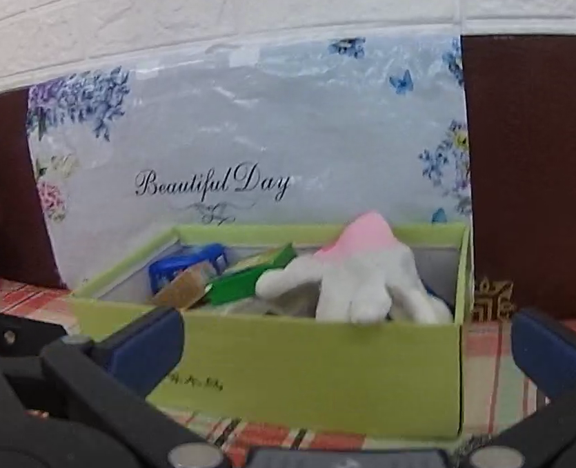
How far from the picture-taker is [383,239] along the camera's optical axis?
37.8cm

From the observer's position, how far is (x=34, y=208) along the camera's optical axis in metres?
0.588

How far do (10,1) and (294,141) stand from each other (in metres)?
0.437

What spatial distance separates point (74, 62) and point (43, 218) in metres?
0.193

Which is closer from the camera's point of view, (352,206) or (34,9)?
(352,206)

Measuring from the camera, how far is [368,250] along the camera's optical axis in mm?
370

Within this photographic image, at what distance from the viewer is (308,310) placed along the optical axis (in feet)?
1.094

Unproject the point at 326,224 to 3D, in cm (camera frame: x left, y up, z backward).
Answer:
(-3.3, 0.8, -44.2)

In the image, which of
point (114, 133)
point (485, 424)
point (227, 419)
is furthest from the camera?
point (114, 133)

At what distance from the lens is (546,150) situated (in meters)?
0.365

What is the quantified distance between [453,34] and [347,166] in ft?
0.461

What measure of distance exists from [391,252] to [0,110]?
525 millimetres

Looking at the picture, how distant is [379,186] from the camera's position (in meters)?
0.423

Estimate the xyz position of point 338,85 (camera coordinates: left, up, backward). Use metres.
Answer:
(-0.041, 0.122, -0.409)

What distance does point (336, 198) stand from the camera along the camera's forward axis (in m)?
0.440

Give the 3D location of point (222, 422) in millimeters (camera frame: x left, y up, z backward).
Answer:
(48, -133, -344)

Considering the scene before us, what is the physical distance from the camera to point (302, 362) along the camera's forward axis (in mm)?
302

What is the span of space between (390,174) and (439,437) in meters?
0.217

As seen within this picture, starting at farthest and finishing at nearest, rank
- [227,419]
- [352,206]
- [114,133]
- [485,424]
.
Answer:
[114,133] > [352,206] > [227,419] > [485,424]

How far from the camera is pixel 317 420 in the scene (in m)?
0.320

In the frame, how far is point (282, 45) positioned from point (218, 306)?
225 mm

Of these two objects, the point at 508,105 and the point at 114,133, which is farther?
the point at 114,133

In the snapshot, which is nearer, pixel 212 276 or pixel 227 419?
pixel 227 419
